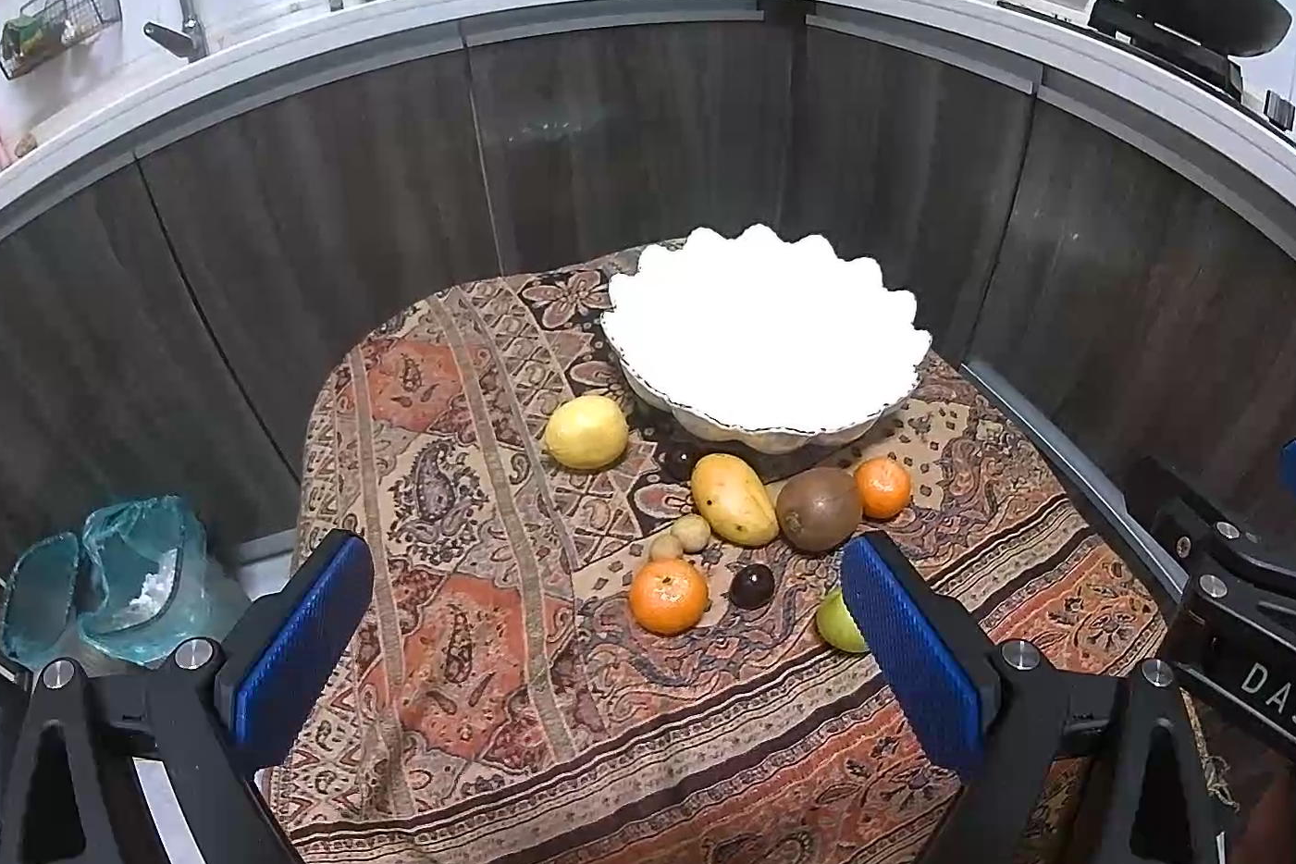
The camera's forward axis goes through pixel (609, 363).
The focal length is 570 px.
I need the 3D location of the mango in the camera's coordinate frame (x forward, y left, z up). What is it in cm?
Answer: (37.1, -8.6, -8.6)
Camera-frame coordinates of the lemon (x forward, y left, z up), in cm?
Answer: (41.2, 1.5, -4.5)
